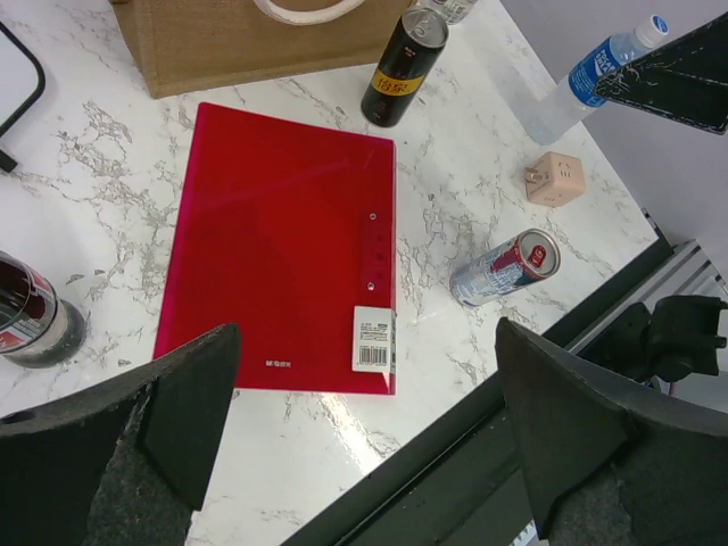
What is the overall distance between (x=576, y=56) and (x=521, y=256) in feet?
1.776

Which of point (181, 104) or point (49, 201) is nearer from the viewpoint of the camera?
point (49, 201)

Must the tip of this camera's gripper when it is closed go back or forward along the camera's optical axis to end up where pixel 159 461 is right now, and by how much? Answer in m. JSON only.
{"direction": "back", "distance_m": 0.056}

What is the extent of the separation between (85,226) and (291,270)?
20.2 centimetres

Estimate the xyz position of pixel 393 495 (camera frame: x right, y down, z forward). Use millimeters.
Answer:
(23, 227, 457)

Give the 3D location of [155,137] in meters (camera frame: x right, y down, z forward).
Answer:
(-0.232, -0.149, 0.476)

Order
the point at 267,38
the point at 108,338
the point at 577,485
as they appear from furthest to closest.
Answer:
1. the point at 267,38
2. the point at 108,338
3. the point at 577,485

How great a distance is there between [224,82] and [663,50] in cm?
44.3

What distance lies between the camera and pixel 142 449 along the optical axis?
0.087 metres

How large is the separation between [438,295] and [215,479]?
1.016ft

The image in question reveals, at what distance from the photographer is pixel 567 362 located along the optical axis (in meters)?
0.102

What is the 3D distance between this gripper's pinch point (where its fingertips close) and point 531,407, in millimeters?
58

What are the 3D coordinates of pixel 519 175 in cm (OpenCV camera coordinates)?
(21.8, -14.6, 65.1)

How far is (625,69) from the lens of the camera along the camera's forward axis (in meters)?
0.276

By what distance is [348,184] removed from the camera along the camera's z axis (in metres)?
0.537

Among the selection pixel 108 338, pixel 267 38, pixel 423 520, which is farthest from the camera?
pixel 267 38

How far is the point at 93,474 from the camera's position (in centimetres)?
7.2

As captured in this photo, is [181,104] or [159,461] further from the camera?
[181,104]

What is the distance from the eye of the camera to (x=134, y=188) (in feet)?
1.487

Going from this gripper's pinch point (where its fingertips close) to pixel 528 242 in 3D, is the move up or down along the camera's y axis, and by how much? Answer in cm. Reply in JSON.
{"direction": "up", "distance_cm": 5.1}

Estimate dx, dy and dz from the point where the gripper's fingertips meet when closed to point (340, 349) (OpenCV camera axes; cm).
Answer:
(-3.0, 6.0, 32.3)

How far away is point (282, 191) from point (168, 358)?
1.368ft

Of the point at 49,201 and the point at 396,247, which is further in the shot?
the point at 396,247

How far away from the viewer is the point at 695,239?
0.752 m

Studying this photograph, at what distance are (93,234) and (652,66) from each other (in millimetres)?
475

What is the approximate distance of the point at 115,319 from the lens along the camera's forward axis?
1.351 feet

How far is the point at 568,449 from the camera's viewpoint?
0.303 feet
